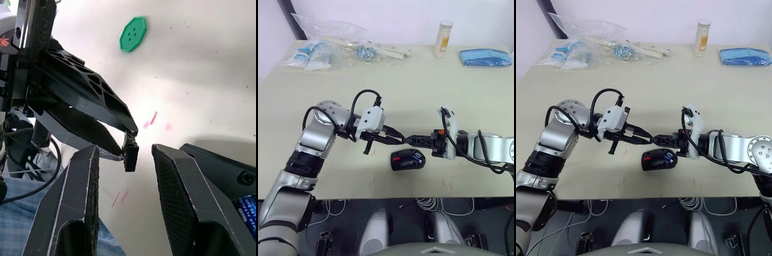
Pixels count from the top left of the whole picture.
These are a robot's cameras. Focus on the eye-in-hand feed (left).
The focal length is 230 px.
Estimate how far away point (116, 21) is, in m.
0.338
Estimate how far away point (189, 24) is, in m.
0.230
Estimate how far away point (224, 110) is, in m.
0.181
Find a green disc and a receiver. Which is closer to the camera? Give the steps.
Green disc: pixel (133, 34), depth ≈ 28.8 cm
Receiver: pixel (130, 156), depth ≈ 10.7 cm
Comparison: 10.7 < 28.8
Closer to the camera: receiver
